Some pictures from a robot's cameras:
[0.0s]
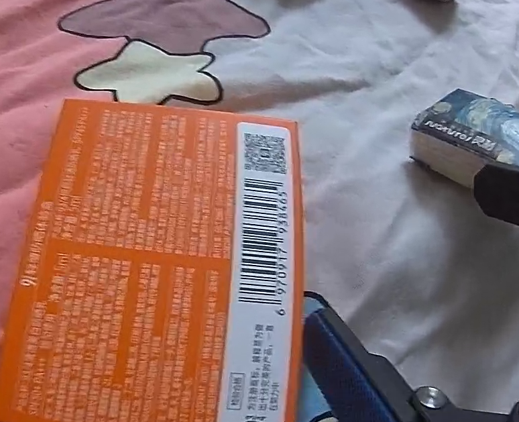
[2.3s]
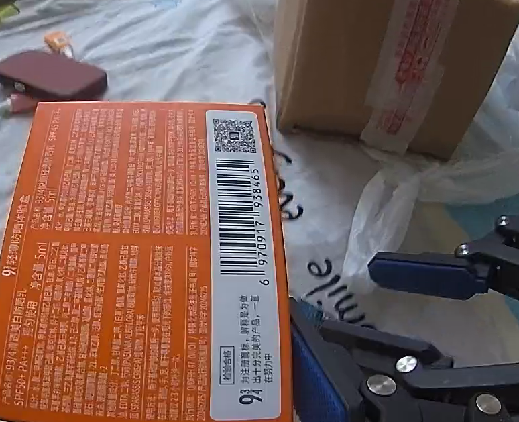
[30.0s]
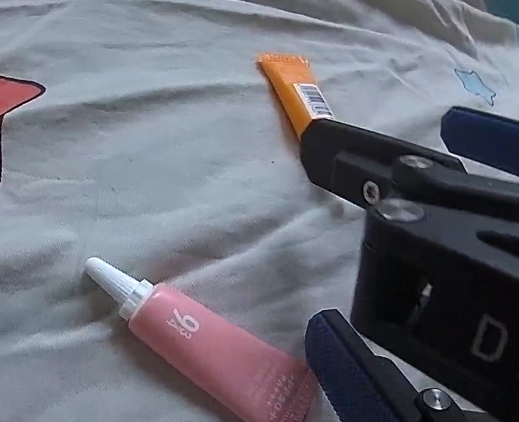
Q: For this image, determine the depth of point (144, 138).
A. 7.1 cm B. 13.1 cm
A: B.
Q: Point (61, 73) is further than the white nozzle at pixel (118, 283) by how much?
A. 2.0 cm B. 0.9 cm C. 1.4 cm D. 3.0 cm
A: D.
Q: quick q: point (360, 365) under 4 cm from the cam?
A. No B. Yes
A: A.
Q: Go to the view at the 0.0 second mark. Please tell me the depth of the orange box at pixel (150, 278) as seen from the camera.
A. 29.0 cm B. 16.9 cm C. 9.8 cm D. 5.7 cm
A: C.
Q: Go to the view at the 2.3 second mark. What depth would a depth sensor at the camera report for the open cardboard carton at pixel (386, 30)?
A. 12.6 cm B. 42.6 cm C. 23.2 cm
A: C.
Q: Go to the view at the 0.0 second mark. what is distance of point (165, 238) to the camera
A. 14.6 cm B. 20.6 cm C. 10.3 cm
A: C.
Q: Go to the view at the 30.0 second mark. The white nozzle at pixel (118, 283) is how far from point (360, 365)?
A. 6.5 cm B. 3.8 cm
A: A.
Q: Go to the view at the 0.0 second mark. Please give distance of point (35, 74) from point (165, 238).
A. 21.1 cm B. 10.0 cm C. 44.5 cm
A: B.
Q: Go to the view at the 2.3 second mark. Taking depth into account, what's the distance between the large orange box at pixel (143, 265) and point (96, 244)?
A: 1.3 cm.
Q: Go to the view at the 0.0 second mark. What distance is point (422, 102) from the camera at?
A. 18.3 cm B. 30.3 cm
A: A.
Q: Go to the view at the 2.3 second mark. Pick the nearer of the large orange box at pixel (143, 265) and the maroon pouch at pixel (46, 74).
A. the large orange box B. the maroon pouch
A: A.
